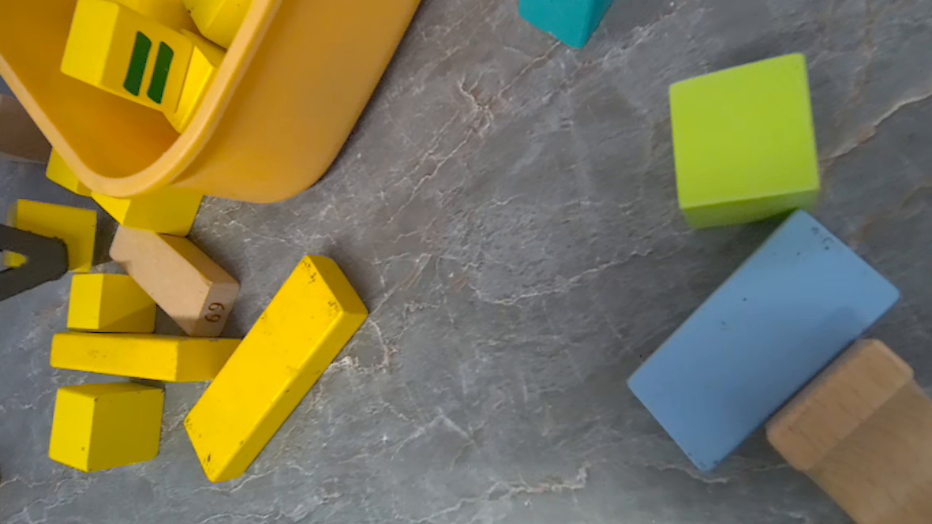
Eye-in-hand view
The width of the tan block is 1 inch.
Comparing how far the tan block and the yellow-orange tub are from the camera, the farther is the tan block.
